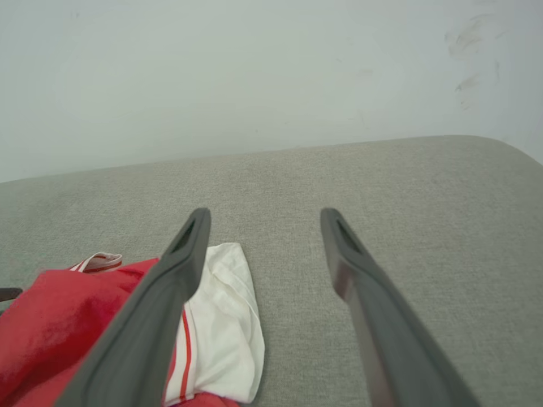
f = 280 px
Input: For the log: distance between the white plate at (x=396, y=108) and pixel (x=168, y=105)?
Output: No white plate in this image.
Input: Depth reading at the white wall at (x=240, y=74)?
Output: 55.6 cm.
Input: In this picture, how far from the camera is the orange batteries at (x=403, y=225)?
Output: No orange batteries in view.
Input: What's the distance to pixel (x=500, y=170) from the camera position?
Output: 35.6 cm.
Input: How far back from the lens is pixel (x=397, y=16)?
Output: 48.5 cm.
